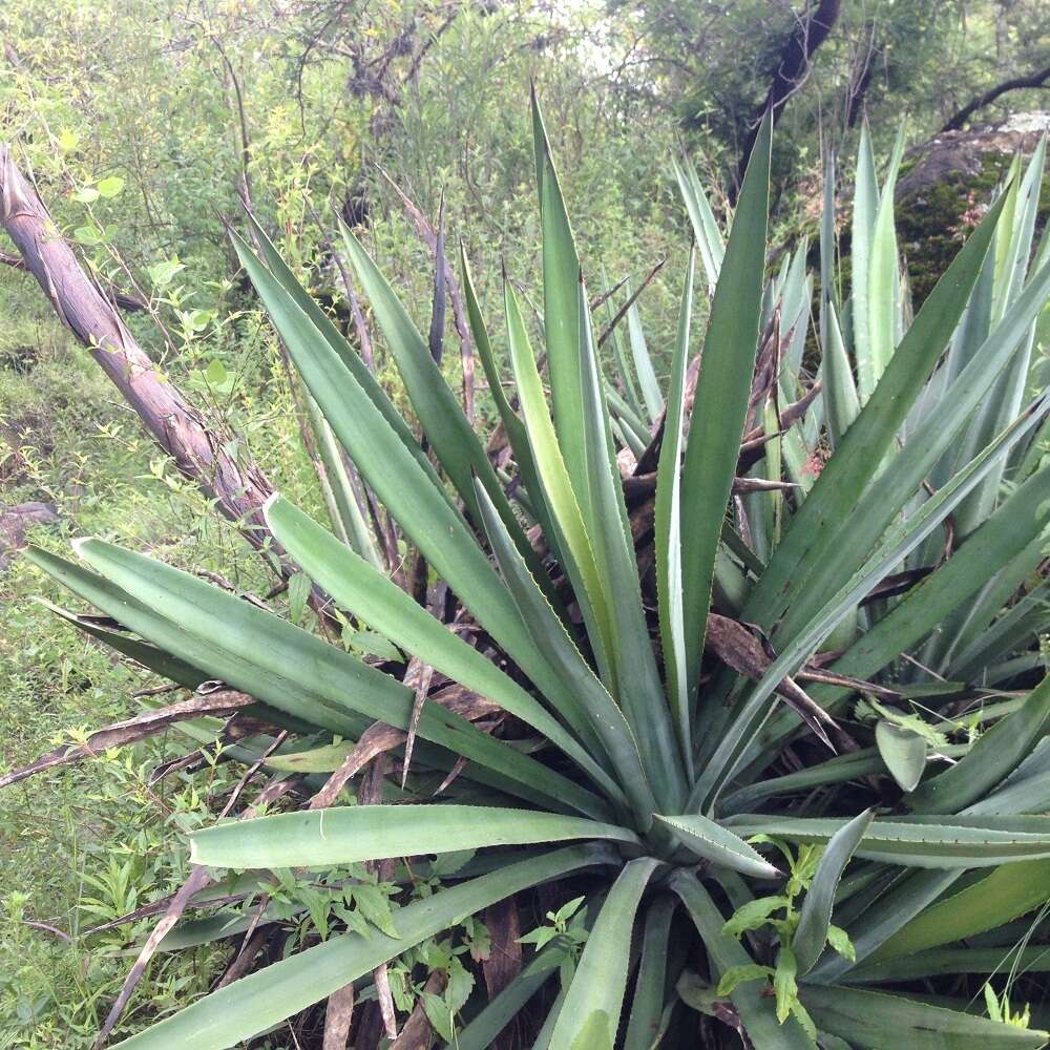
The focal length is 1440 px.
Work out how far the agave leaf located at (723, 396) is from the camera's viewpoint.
The depth is 1.878 m.

